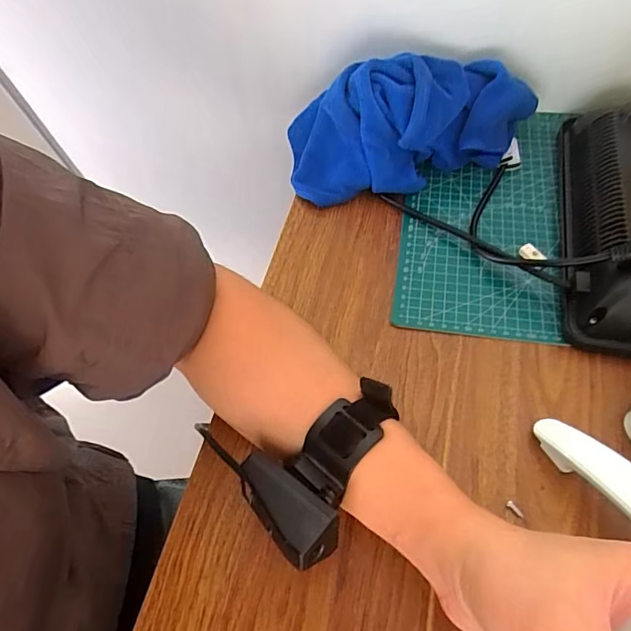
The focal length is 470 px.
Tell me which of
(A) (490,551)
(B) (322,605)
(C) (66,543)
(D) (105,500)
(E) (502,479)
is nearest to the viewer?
(A) (490,551)

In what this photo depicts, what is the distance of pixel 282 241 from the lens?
452 mm

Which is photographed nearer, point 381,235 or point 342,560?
point 342,560

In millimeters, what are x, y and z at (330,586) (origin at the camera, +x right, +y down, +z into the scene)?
(10, 170, 293)

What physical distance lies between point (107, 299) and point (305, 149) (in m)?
0.300

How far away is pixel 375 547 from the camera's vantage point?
0.303 metres

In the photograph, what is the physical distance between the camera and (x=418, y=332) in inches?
15.17

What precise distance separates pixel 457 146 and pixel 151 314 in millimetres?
328

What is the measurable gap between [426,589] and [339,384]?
139 mm

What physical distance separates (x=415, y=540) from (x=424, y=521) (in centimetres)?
1.5

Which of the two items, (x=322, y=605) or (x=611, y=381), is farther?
(x=611, y=381)

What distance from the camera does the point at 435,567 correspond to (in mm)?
240

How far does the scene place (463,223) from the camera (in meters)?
0.438

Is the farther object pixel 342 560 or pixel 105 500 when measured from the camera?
pixel 105 500

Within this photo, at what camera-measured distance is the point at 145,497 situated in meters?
0.485

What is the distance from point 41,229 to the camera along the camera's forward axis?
0.742ft

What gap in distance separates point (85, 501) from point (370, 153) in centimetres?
39.2

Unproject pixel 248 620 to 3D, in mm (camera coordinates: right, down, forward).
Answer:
(-40, 187, 288)

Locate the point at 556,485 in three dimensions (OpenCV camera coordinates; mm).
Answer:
(166, 117, 312)

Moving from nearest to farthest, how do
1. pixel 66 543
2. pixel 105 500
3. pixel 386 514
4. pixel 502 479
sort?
pixel 386 514 < pixel 502 479 < pixel 66 543 < pixel 105 500

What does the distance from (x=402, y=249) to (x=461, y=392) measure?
14.7 cm

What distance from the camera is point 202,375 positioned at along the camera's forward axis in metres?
0.333

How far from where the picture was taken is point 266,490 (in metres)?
0.271
